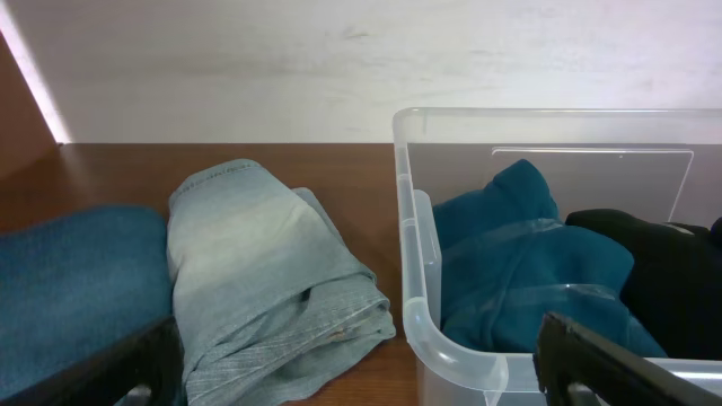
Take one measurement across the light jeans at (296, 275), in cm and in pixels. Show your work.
True size ≈ 14.9 cm
Endpoints: (174, 294), (365, 266)
Apparent size = √((365 − 174)² + (294 − 266)²) = 193 px
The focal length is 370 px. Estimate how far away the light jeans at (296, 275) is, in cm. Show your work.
Distance = focal length × true size ÷ apparent size = 370 × 14.9 ÷ 193 = 28.6 cm
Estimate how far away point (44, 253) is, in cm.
29.2
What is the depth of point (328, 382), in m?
0.26
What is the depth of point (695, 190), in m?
0.37
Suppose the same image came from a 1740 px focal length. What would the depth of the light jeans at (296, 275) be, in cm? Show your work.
Distance = focal length × true size ÷ apparent size = 1740 × 14.9 ÷ 193 = 134.3 cm
